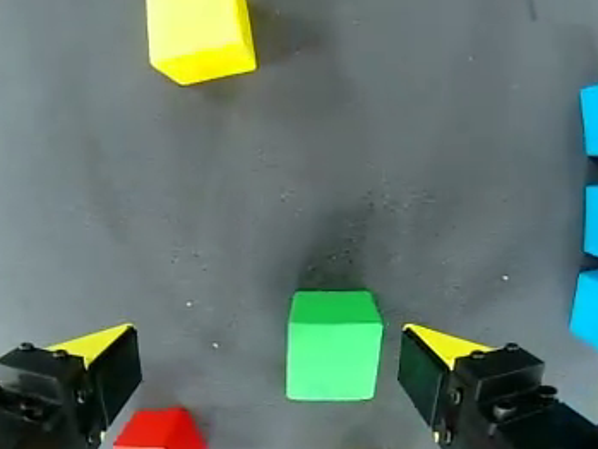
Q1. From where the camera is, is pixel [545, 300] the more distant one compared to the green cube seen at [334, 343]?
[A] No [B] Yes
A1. [B] Yes

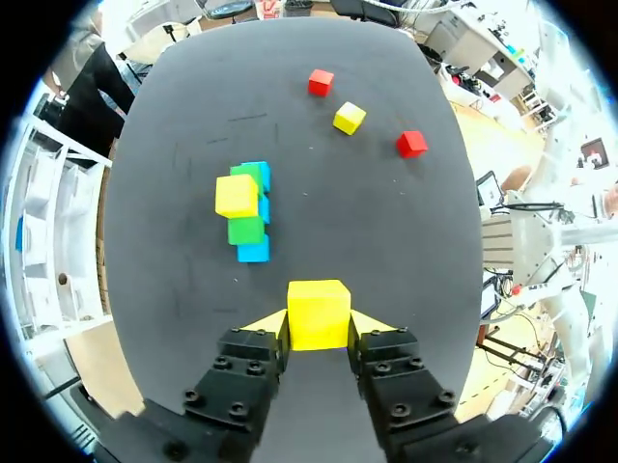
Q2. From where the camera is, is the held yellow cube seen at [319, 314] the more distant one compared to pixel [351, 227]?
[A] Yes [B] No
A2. [B] No

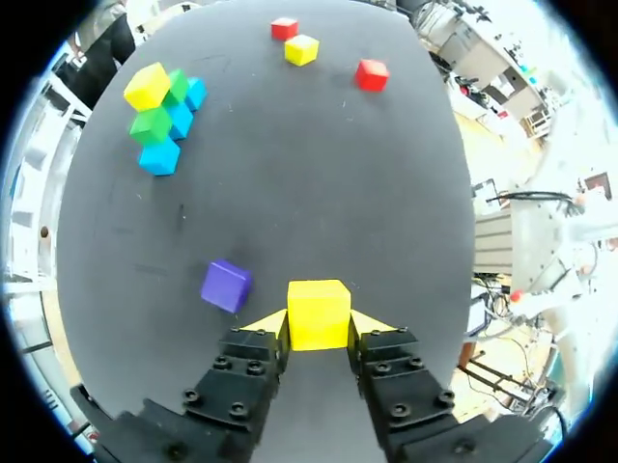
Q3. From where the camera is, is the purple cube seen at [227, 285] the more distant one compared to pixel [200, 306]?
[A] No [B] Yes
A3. [A] No

